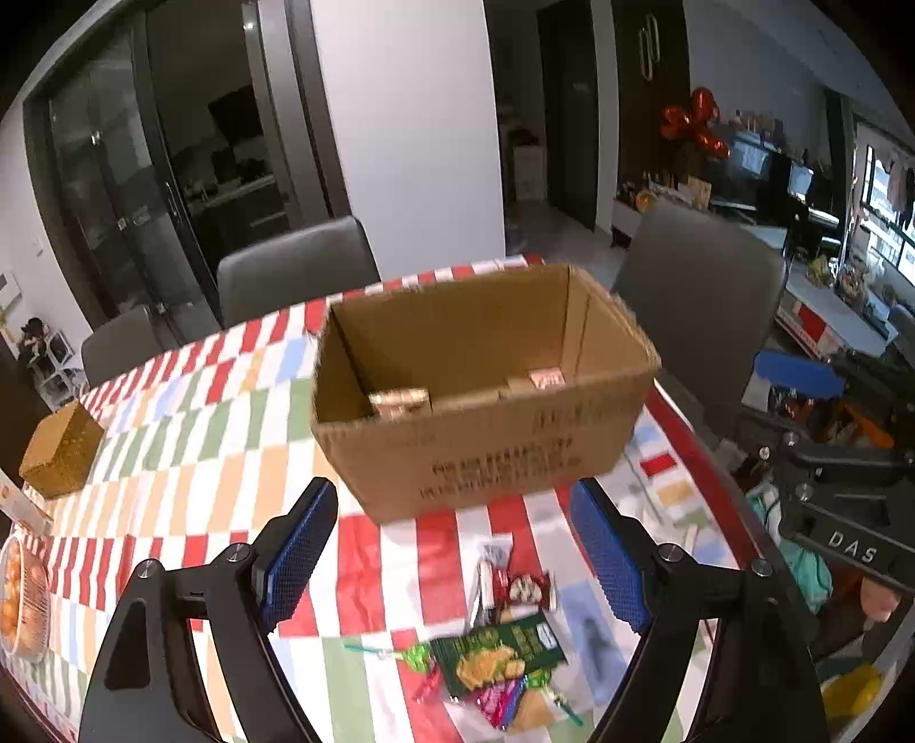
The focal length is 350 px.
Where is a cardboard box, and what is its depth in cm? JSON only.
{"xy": [452, 339], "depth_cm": 34.3}
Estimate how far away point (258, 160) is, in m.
2.491
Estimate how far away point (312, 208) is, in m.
1.270
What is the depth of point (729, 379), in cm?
54.3
